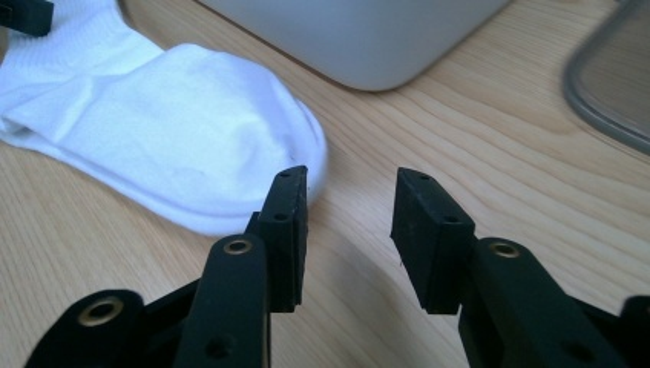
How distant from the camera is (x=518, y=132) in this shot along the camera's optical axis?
154 millimetres

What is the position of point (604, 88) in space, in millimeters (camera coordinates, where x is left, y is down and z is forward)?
(-136, -46, 160)

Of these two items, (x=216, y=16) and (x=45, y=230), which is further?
(x=216, y=16)

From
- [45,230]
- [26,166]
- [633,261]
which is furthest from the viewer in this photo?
[26,166]

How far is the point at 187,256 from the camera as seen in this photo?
13.5 cm

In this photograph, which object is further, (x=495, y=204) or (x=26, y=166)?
(x=26, y=166)

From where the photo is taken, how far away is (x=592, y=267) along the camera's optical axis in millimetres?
120

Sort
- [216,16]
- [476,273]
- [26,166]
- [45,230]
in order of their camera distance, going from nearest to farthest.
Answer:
[476,273]
[45,230]
[26,166]
[216,16]

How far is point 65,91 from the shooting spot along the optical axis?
180mm

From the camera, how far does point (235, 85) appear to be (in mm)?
148

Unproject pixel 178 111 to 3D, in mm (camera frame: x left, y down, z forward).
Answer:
(65, -32, 148)

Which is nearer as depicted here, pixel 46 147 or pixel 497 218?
pixel 497 218

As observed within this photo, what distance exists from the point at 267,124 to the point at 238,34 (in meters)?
0.12

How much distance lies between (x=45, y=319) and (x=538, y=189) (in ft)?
0.66

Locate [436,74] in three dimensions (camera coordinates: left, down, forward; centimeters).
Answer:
(-6.0, -5.9, 17.9)

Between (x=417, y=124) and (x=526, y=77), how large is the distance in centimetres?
6.6

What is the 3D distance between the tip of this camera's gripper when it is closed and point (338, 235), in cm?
2.7

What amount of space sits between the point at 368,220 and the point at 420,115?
63mm

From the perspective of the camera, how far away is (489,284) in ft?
0.20

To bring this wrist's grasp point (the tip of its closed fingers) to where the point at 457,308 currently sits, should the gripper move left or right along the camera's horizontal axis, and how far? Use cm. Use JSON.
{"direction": "right", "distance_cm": 2.2}

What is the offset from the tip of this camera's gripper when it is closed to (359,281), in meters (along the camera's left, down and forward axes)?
(-0.004, 0.030, 0.012)

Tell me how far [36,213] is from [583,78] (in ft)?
0.89

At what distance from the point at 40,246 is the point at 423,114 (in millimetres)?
184

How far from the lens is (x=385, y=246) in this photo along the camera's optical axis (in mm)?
131

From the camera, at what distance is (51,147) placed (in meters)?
0.17

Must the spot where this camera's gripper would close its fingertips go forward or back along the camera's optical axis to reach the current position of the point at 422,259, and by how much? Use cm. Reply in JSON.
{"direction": "back", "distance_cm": 3.3}

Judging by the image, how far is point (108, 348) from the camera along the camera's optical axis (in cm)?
4.8
